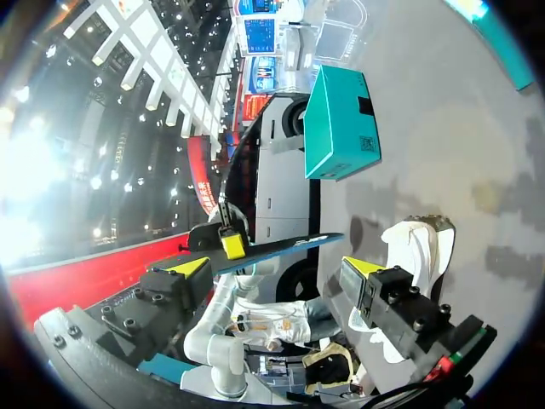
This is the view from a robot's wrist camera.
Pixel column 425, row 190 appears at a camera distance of 25 cm.
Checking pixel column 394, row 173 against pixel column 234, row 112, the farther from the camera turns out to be pixel column 234, row 112.
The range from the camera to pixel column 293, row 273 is 260 cm.
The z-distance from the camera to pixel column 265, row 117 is 280 cm.
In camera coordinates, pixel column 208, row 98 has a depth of 693 cm.
